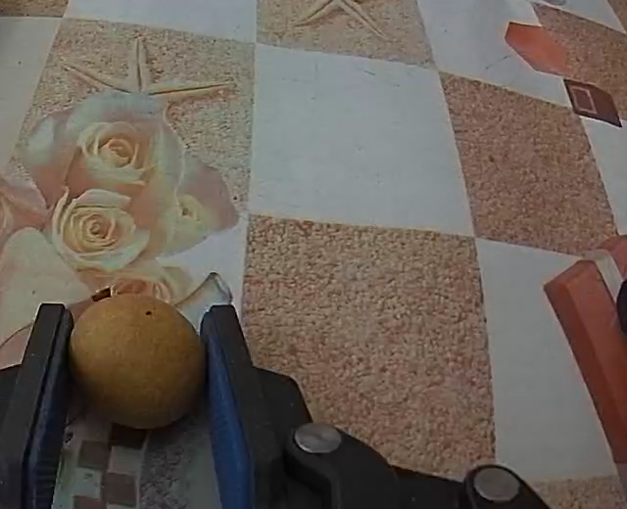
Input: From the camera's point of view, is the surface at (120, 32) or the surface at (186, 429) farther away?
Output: The surface at (120, 32) is deeper.
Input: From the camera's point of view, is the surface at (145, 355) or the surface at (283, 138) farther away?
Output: The surface at (283, 138) is deeper.
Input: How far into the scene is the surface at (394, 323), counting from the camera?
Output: About 145 millimeters.
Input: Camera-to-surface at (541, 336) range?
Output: It's 156 millimeters away.
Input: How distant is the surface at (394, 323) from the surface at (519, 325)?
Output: I'd say 38 millimeters.
